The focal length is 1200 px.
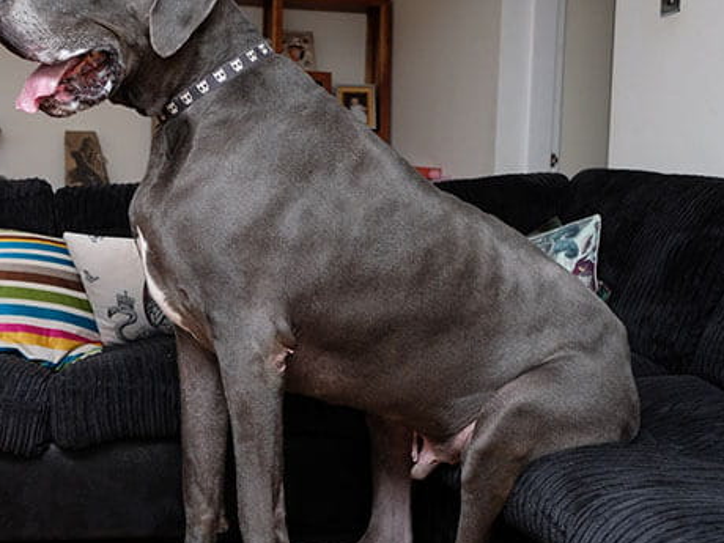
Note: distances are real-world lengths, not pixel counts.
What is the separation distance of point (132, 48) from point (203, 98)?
14 centimetres

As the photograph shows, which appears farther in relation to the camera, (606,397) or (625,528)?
(606,397)

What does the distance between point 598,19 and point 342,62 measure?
2.28m

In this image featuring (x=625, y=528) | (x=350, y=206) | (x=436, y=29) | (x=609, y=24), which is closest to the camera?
(x=625, y=528)

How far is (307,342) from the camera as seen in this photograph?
6.55ft

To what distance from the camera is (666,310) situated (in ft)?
9.03

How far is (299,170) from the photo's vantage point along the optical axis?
193cm

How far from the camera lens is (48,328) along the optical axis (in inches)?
108

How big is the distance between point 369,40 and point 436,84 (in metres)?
1.19

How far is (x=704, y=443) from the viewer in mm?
2161

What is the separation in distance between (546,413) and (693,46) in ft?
6.69

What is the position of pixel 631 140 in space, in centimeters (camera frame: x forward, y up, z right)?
(408, 44, 90)

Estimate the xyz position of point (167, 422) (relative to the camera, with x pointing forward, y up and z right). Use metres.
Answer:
(2.47, -0.31, -0.40)

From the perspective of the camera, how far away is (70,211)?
10.3 feet

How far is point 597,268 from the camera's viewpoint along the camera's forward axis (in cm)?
300

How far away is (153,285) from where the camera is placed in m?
2.00

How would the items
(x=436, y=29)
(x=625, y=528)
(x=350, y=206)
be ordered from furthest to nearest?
(x=436, y=29) → (x=350, y=206) → (x=625, y=528)

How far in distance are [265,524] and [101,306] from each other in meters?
1.00

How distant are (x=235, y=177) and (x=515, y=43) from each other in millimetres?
3695

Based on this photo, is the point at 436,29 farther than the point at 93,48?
Yes

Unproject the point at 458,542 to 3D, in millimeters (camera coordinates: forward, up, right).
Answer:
(2044, -462, 165)

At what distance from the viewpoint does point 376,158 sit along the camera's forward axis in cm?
202

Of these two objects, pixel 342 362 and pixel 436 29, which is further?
pixel 436 29
